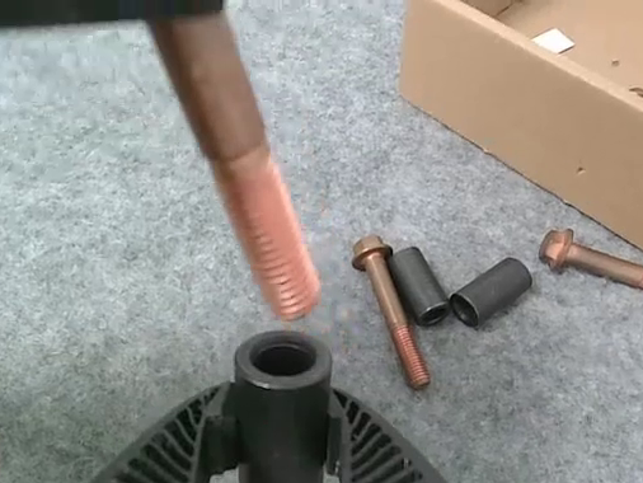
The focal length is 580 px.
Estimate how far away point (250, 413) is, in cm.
11.4
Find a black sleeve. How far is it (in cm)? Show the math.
Pixel: (282, 421)
Edge pixels: (234, 420), (328, 427)
Span in pixels = √((328 - 234)² + (427 - 420)²) = 94 px
Physical span ≈ 1.9 cm
Distance = focal length × physical span / span in pixels = 580 × 1.9 / 94 = 11.7 cm
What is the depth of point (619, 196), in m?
0.267
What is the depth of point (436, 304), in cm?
25.2
